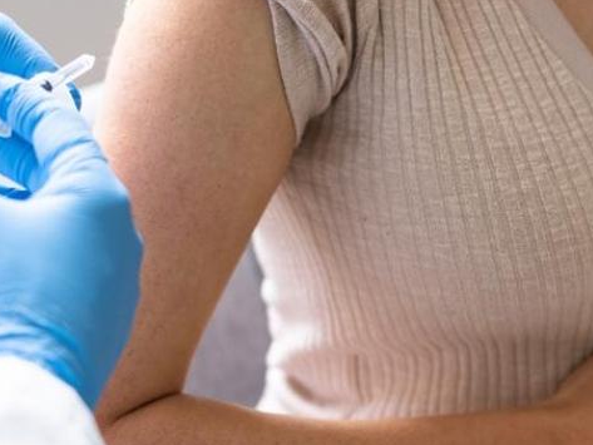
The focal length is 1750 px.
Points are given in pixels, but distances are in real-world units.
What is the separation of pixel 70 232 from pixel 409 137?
1.03 ft

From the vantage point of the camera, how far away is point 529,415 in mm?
1095

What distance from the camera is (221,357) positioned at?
1.30m

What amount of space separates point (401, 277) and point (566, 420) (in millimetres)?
140

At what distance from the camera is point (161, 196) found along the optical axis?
38.2 inches

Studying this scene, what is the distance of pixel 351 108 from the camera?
3.44ft

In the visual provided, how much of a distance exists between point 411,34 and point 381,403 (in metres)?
0.25

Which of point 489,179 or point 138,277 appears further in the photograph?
point 489,179

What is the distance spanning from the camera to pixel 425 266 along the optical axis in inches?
41.6

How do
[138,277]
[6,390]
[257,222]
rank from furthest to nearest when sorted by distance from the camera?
[257,222], [138,277], [6,390]

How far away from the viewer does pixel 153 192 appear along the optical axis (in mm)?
970

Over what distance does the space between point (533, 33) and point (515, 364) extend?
216 millimetres

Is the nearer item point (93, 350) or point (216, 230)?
point (93, 350)

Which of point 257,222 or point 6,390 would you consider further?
point 257,222

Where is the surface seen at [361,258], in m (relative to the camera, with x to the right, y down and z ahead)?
(0.04, 0.02, 1.07)

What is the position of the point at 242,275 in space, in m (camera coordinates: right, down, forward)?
(-0.04, 0.04, 1.31)

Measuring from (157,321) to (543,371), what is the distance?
0.93ft

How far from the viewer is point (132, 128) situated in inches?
38.2

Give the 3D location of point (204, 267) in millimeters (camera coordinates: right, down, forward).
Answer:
(-51, 26, 997)

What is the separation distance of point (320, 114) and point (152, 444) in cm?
22

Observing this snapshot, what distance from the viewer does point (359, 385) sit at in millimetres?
1156

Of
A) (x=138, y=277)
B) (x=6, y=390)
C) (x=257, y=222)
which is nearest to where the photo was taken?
(x=6, y=390)

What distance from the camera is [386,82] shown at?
1045mm
